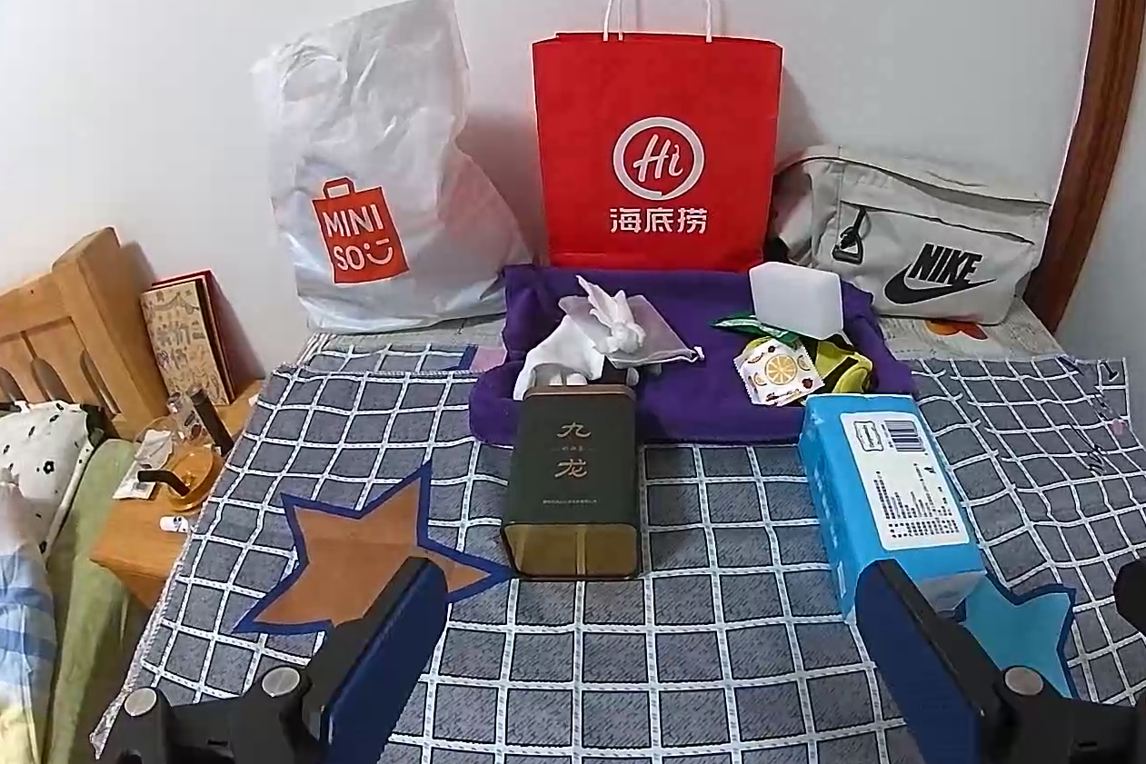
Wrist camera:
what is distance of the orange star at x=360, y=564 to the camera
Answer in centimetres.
33.8 cm, roughly.
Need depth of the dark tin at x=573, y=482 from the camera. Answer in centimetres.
About 32.4 cm.
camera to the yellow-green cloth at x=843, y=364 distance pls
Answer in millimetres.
463 mm, roughly.
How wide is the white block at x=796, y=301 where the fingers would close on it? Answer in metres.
That'd be about 0.054 m.
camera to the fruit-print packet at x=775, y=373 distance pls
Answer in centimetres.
It's about 46.3 cm away.
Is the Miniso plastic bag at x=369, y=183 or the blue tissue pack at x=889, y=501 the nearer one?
That would be the blue tissue pack.
